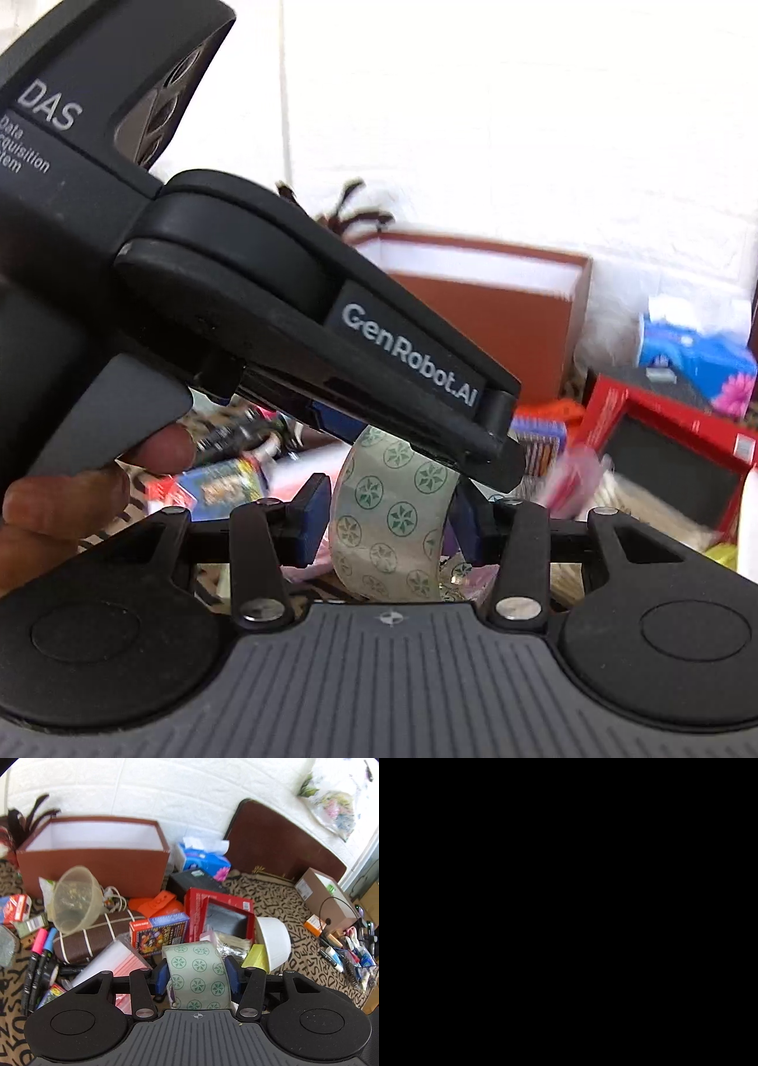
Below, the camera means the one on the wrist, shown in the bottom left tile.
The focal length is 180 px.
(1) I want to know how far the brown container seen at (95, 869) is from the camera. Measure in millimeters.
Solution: 245
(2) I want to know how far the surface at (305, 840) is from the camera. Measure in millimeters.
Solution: 537
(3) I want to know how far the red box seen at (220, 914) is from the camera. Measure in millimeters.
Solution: 293
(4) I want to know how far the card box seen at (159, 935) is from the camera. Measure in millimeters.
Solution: 249
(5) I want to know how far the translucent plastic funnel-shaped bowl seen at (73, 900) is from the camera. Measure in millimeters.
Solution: 224
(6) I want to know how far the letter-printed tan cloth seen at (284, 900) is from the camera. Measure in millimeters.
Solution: 564
